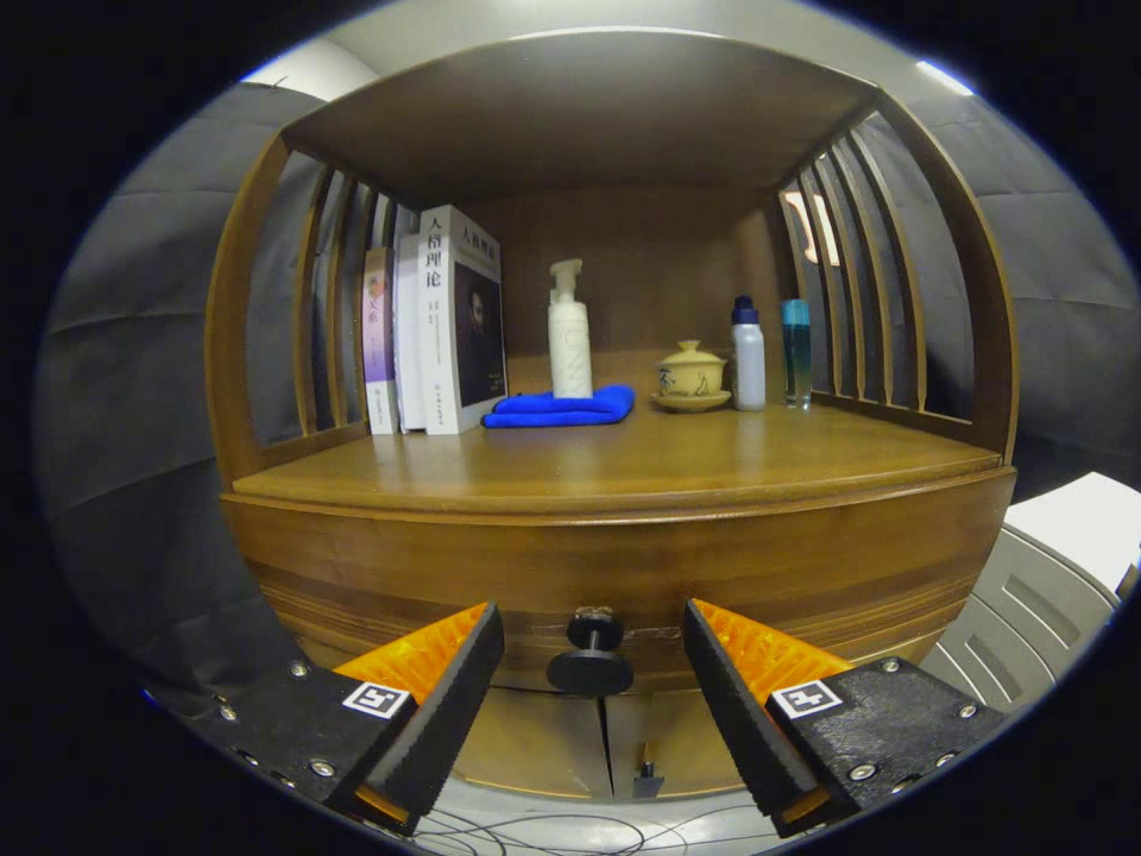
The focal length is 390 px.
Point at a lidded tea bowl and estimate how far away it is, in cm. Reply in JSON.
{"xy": [692, 375], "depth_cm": 38.1}
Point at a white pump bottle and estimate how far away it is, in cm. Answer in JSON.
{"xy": [568, 333], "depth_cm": 39.7}
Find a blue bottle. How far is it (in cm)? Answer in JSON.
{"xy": [795, 351], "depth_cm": 39.6}
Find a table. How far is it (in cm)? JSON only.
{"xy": [630, 469], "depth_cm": 20.6}
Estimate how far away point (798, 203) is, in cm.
37.4
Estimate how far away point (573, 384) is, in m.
0.41
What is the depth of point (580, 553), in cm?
16.2
